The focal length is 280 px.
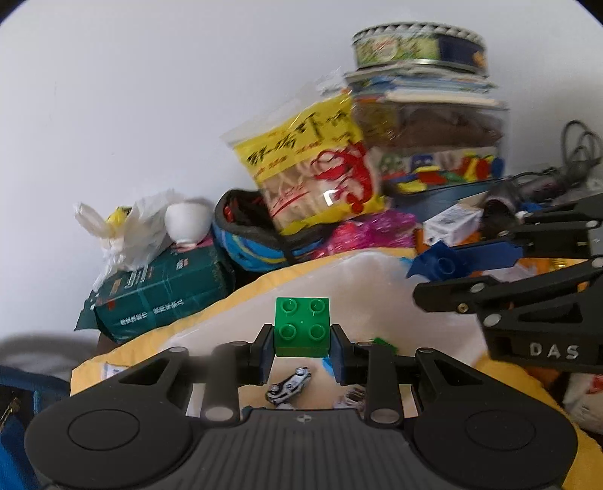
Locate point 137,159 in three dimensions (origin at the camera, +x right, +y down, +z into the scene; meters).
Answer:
(-0.321, -0.215, 0.454)

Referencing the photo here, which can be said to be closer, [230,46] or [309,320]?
[309,320]

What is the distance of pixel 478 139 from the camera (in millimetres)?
418

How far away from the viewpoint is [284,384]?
29.9 centimetres

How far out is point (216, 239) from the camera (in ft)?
1.642

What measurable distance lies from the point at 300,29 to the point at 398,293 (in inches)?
20.20

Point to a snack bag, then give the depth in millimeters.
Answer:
(313, 166), 451 millimeters

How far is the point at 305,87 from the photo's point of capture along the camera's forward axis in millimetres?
449

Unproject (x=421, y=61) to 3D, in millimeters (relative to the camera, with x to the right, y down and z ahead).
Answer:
(169, -292, 290)

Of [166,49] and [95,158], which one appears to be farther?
[95,158]

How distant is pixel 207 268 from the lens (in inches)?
17.24

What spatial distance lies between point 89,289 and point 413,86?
0.774 m

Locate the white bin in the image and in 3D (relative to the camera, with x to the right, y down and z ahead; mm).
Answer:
(377, 287), at (88, 21, 316)

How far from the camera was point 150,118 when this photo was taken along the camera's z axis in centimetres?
42.3

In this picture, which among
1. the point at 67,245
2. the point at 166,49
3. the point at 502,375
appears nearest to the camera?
the point at 502,375

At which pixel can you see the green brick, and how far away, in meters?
(302, 326), 0.137 meters

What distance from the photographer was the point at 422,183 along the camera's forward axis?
1.399 ft

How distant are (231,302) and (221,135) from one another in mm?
328

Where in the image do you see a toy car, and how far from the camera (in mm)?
(289, 385), 299 mm

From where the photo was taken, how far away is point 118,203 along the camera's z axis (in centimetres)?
48.2

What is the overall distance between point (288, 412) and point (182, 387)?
0.132ft

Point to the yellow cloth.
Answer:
(241, 298)

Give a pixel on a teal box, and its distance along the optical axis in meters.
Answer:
(162,287), 0.420 meters
